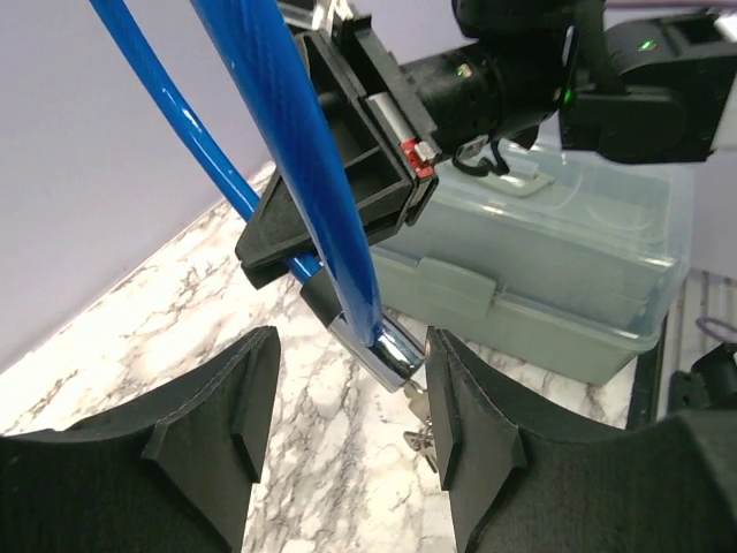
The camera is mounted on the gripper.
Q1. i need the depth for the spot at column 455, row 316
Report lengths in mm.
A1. Somewhere near 570 mm.

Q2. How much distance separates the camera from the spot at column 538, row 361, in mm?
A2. Looks like 562 mm.

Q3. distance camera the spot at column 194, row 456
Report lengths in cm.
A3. Close to 7.6 cm.

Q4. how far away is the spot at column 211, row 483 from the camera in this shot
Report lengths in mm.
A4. 84 mm from the camera.

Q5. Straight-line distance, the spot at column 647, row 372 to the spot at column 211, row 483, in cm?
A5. Approximately 62.2 cm.

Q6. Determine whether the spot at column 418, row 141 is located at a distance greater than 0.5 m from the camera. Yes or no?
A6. No.

